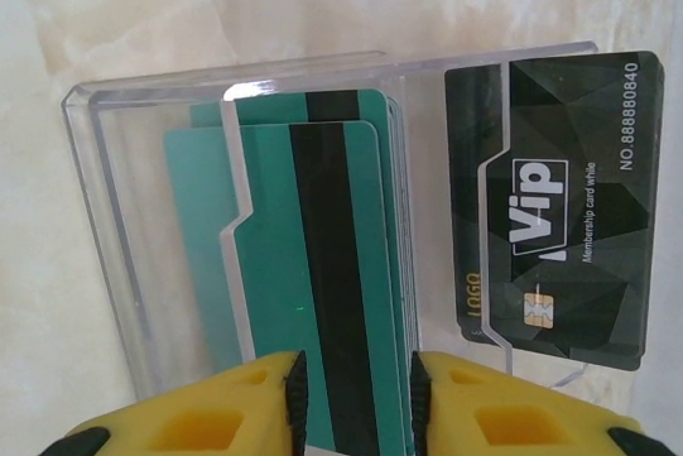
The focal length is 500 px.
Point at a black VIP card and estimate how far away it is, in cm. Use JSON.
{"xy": [559, 207], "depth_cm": 13.8}
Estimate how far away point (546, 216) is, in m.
0.141
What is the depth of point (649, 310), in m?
0.389
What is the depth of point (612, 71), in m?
0.122
